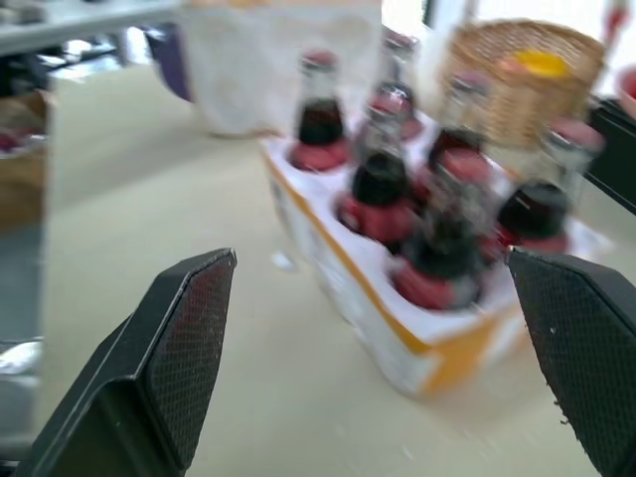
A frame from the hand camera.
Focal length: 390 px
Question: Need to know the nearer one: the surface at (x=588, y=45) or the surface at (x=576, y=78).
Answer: The nearer one is the surface at (x=576, y=78).

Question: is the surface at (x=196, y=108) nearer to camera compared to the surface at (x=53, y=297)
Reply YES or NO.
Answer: NO

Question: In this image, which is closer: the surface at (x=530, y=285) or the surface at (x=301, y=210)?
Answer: The surface at (x=530, y=285), by the look of it.

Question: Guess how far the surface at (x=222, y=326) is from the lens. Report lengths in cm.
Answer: It's about 9.2 cm away.

